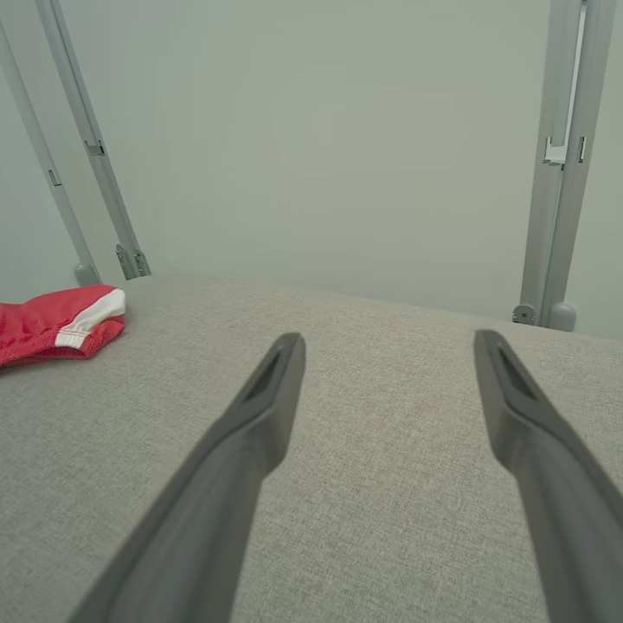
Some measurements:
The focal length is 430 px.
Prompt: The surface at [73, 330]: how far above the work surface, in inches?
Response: Relative to the work surface, the height of the surface at [73, 330] is 1.1 inches.

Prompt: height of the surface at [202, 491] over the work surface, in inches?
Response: Measured up from the work surface, the surface at [202, 491] is at 6.6 inches.

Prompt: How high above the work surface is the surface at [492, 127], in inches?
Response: Relative to the work surface, the height of the surface at [492, 127] is 6.0 inches.

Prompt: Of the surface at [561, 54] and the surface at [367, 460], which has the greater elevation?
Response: The one that's higher is the surface at [561, 54].

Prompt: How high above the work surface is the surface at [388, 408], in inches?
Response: Relative to the work surface, the height of the surface at [388, 408] is 0.0 inches.

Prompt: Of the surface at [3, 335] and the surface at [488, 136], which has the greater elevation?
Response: The one that's higher is the surface at [488, 136].

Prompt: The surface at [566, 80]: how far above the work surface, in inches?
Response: Measured up from the work surface, the surface at [566, 80] is at 8.3 inches.

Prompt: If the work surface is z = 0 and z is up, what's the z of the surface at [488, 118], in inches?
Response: The surface at [488, 118] is 6.4 inches above the work surface.

